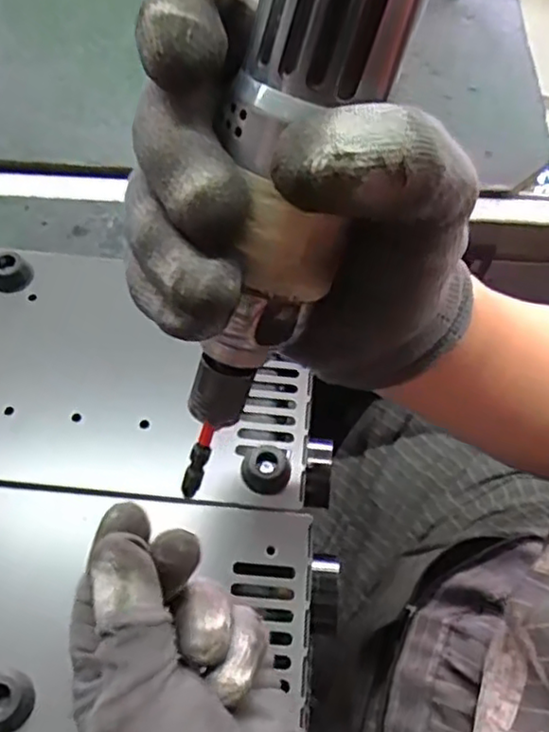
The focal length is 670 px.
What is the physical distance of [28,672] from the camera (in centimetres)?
29.9

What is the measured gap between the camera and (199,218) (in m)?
0.15

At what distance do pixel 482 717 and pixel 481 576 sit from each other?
125mm

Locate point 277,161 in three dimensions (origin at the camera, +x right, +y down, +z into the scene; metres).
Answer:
(0.001, -0.044, 0.143)

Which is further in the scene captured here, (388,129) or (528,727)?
(528,727)

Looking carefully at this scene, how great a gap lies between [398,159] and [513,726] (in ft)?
0.81

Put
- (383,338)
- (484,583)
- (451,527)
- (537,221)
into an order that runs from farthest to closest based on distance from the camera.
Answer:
1. (451,527)
2. (537,221)
3. (484,583)
4. (383,338)

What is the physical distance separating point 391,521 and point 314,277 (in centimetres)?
42.7

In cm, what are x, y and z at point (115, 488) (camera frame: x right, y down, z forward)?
(-8.2, 6.3, 34.3)

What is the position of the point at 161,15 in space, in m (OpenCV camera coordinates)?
(-0.025, -0.079, 0.149)

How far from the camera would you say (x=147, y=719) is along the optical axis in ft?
0.72

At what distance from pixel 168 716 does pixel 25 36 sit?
1.756 feet

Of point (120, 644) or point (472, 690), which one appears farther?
point (472, 690)

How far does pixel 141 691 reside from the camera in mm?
223

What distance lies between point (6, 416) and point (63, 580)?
96 millimetres

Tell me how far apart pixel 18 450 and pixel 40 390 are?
3.6 centimetres

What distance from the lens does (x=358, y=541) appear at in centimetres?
58.1

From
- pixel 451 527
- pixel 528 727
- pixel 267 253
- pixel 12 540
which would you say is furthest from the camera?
pixel 451 527

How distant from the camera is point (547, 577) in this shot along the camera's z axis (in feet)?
0.92

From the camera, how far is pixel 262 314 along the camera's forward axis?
0.592 ft

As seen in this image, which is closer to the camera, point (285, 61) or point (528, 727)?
point (285, 61)

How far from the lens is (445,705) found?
0.36 m

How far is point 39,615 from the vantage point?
0.31 metres
